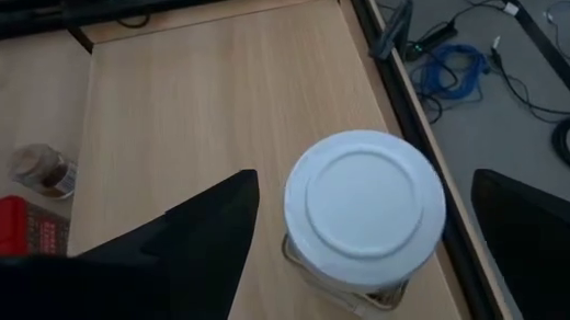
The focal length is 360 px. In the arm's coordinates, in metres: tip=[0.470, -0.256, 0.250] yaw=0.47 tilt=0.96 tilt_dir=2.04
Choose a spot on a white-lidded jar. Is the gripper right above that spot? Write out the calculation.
White-lidded jar: pixel (364, 205)
Spot straight below the gripper: (366, 185)
Error right in the image ≈ -0.001 m
Error up in the image ≈ -0.009 m
Image right, in the arm's axes = (cos(yaw), sin(yaw)) = (cos(0.47), sin(0.47)) = (0.892, 0.453)
Image up, in the arm's axes = (-sin(yaw), cos(yaw)) = (-0.453, 0.892)
Move = error right × image right + error up × image up = -0.001 × (0.892, 0.453) + (-0.009) × (-0.453, 0.892) = (0.003, -0.008) m
Target = tip + move = (0.470, -0.256) + (0.003, -0.008) = (0.473, -0.264) m
Length of the move = √(0.003² + (-0.008)²) = 0.009 m
Lined up (within 0.02 m)? 0.009 < 0.02, so yes
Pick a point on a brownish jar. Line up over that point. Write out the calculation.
Brownish jar: pixel (44, 169)
Spot straight below the gripper: (366, 185)
Error right in the image ≈ -0.280 m
Error up in the image ≈ 0.106 m
Image right, in the arm's axes = (cos(yaw), sin(yaw)) = (cos(0.47), sin(0.47)) = (0.892, 0.453)
Image up, in the arm's axes = (-sin(yaw), cos(yaw)) = (-0.453, 0.892)
Move = error right × image right + error up × image up = -0.280 × (0.892, 0.453) + 0.106 × (-0.453, 0.892) = (-0.298, -0.032) m
Target = tip + move = (0.470, -0.256) + (-0.298, -0.032) = (0.172, -0.288) m
Length of the move = √((-0.298)² + (-0.032)²) = 0.300 m
Lined up already (within 0.02 m)? 0.300 ≥ 0.02, so no
